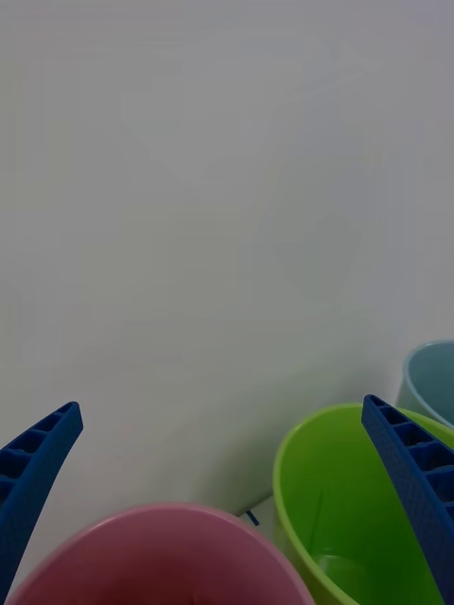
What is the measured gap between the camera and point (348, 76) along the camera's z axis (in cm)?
32.7

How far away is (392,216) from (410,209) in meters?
0.03

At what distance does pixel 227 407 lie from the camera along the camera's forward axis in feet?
1.22

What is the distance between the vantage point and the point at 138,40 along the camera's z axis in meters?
0.24

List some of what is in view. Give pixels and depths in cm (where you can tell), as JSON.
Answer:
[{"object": "blue bin", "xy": [429, 373], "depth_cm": 38.9}, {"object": "green bin", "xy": [346, 515], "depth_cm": 34.8}, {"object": "pink bin", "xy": [160, 553]}]

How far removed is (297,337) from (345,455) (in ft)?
0.40

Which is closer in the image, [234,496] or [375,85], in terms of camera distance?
[375,85]

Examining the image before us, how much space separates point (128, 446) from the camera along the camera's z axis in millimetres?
327

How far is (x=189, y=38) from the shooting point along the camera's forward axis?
252 millimetres

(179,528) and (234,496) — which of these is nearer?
(179,528)

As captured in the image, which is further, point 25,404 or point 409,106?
point 409,106

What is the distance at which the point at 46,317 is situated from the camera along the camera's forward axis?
262 mm

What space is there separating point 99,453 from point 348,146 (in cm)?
35.6

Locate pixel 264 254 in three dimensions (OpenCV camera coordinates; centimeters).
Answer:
(3.5, -4.5, 33.4)

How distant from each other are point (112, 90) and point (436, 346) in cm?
37.5

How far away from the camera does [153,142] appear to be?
260 mm

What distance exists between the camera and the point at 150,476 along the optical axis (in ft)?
1.16

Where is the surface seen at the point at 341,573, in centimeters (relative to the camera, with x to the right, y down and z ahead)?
(11.4, 26.4, 36.1)
